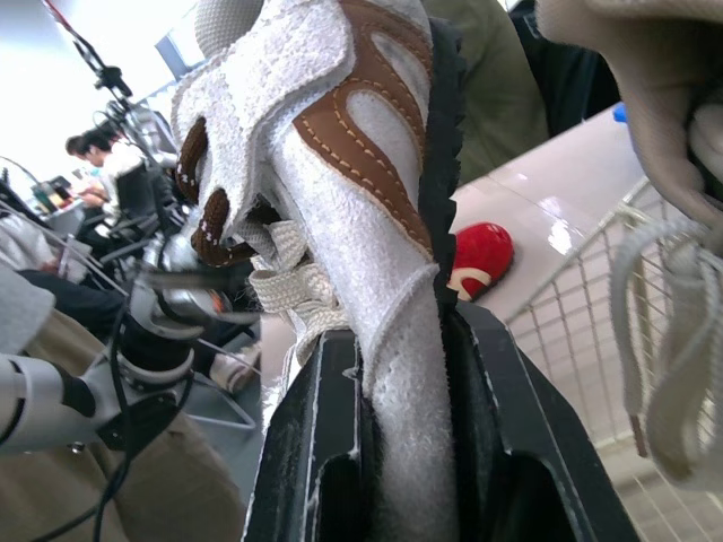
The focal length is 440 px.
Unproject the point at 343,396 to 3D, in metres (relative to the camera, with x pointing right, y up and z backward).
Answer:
(-0.003, -0.017, -0.062)

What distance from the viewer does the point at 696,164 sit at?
127 millimetres

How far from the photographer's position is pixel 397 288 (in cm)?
6.6

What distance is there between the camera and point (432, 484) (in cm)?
6.1

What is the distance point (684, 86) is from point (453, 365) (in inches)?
4.83

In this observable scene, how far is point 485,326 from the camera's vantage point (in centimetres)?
7.6

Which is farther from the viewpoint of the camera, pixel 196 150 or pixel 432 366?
pixel 196 150

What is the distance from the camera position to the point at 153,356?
356 mm

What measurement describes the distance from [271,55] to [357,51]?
0.053 feet

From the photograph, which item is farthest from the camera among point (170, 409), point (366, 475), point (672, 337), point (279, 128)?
point (170, 409)

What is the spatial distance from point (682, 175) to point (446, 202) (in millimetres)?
77

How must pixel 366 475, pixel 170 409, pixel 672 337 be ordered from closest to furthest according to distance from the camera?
pixel 366 475
pixel 672 337
pixel 170 409

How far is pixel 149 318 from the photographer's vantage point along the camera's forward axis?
334 millimetres

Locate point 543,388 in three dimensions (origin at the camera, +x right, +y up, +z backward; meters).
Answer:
(0.026, -0.016, -0.064)

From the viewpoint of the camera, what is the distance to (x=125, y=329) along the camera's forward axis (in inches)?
13.57

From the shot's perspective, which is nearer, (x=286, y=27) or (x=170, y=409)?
(x=286, y=27)

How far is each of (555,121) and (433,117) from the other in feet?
2.72

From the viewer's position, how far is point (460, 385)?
70mm

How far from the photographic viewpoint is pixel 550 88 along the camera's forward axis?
2.691 feet

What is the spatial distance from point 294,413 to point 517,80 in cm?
91.1

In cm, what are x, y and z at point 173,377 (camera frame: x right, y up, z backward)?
(-16.1, -8.8, -37.5)

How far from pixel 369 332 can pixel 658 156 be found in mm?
120
